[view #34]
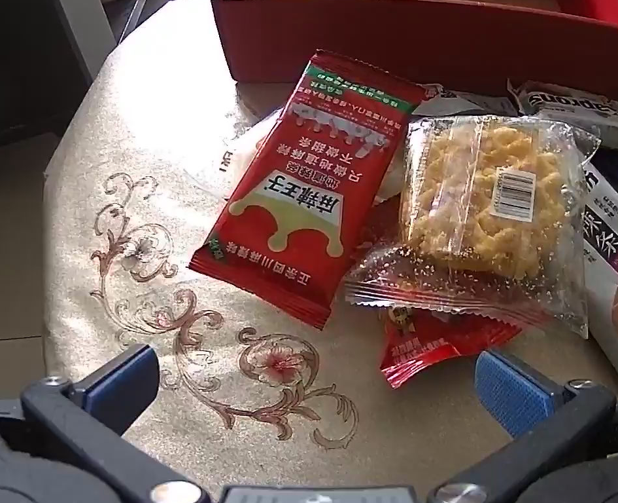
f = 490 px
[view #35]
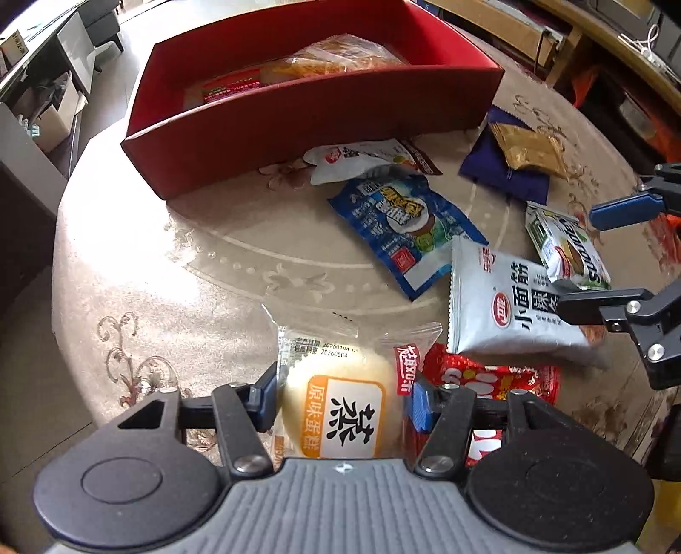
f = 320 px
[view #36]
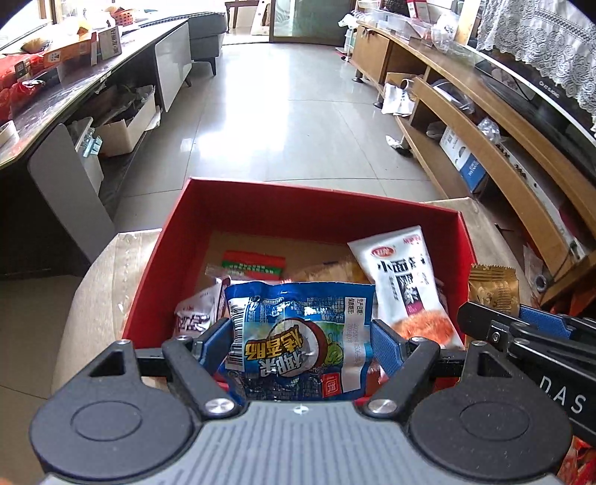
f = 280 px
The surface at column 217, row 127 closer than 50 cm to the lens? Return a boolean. false
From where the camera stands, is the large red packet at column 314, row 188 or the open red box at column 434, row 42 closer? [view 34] Pretty sure it's the large red packet.
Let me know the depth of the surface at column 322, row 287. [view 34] Approximately 18.9 cm.
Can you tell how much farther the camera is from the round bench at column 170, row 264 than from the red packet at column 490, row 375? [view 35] That's about 3.7 cm.
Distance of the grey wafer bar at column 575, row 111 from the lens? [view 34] It's about 23.3 cm away.
